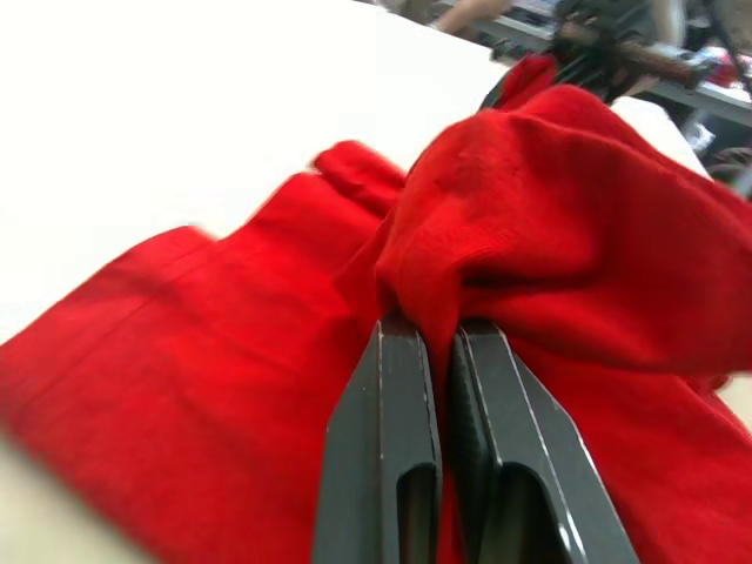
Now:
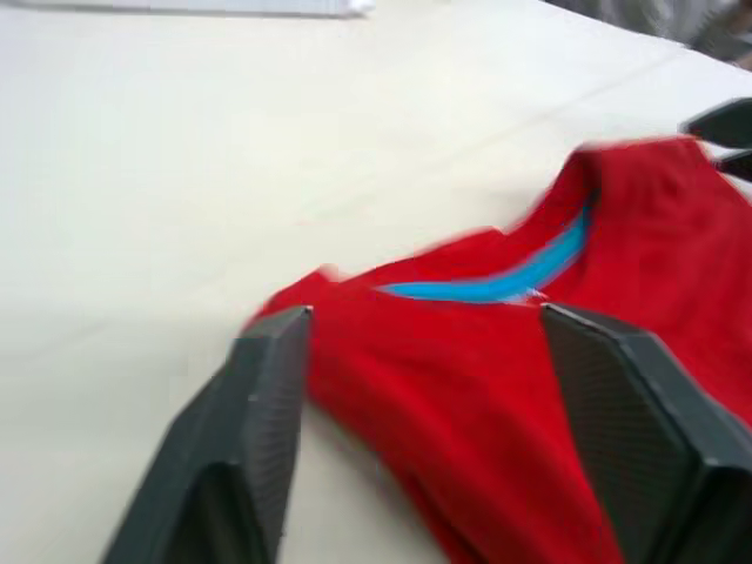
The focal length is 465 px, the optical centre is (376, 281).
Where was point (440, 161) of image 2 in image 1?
[157, 148]
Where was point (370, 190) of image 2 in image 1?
[75, 191]
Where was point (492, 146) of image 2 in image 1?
[216, 125]
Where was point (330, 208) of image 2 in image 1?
[24, 218]
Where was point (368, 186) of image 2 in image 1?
[72, 186]
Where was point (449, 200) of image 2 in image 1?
[168, 186]
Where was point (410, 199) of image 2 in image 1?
[123, 192]
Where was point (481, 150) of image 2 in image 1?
[203, 131]
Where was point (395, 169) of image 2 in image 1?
[105, 164]
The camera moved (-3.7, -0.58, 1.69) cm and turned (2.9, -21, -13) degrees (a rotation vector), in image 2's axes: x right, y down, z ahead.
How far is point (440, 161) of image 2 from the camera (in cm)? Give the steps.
Match in image 1: (157, 148)
Lens distortion: small
With the camera's turn undone = (157, 148) rotated by (-2.9, 21, 13) degrees = (371, 160)
Parallax in x = 371 - 440 = -69 px
Pixels from centre = 371 - 376 = -5 px
Depth = (focal length * move right - pixels from centre * move ahead) / parallax = (465 * (-3.7) - (-5) * 1.69) / (-69) = (-1720.5 - (-8.45)) / (-69) = -1712.05 / (-69) = 24.8 cm
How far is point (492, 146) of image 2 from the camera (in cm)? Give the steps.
Match in image 1: (216, 125)
Lens distortion: small
With the camera's turn undone = (216, 125) rotated by (-2.9, 21, 13) degrees = (426, 145)
Parallax in x = 426 - 492 = -66 px
Pixels from centre = 426 - 376 = 50 px
Depth = (focal length * move right - pixels from centre * move ahead) / parallax = (465 * (-3.7) - 50 * 1.69) / (-66) = (-1720.5 - 84.5) / (-66) = -1805 / (-66) = 27.3 cm
